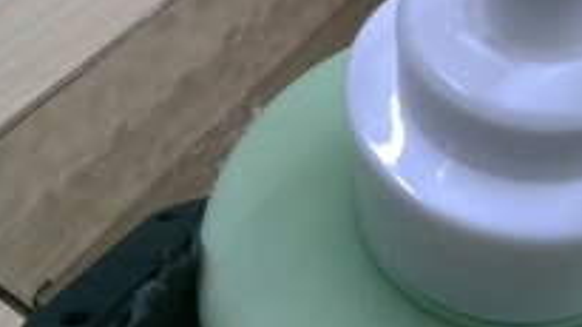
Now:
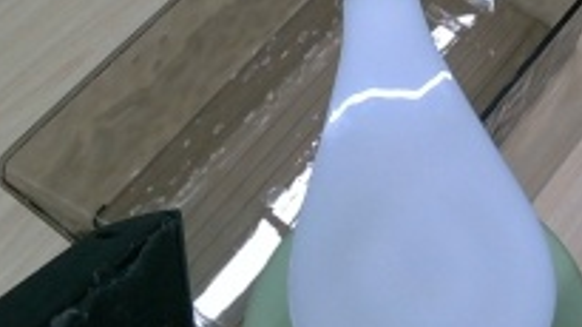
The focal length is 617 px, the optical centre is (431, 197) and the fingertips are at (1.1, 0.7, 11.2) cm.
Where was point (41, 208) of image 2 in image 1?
out of view
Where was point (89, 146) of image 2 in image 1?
[35, 199]
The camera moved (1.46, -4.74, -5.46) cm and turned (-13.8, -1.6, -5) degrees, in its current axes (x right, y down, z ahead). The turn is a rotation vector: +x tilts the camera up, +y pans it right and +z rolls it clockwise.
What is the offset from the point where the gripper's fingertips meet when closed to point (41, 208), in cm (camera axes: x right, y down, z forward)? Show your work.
Same point in image 1: out of view, so can't triangulate
Depth ≈ 25.7 cm
Right of the camera ≈ -16.4 cm
Down from the camera ≈ 0.5 cm
From the fingertips = (right, down, depth) - fingertips = (-16.4, 0.5, 25.7) - (1.1, 0.7, 11.2) = (-17.5, -0.2, 14.5) cm
Would the fingertips close on that exact spot? no
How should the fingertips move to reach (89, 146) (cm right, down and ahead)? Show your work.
Same point in image 1: (35, 199)
Lens distortion: small
With the camera's turn undone = (35, 199) rotated by (13.8, 1.6, 5) degrees = (53, 14)
Shift in y = 14 - 146 = -132 px
Pixels from centre = 14 - 197 = -183 px
Depth = (focal length · move down - pixels from centre · move ahead) / shift = (617 · (-4.74) - (-183) · (-5.46)) / (-132) = (-2924.58 - 999.18) / (-132) = -3923.76 / (-132) = 29.7 cm
Right of the camera = (x - centre x) · depth / focal length = (89 - 431) · 29.7 / 617 = -16.5 cm
Down from the camera = (y - centre y) · depth / focal length = (146 - 197) · 29.7 / 617 = -2.5 cm
From the fingertips = (right, down, depth) - fingertips = (-16.5, -2.5, 29.7) - (1.1, 0.7, 11.2) = (-17.6, -3.2, 18.5) cm
Would the fingertips close on that exact spot? no
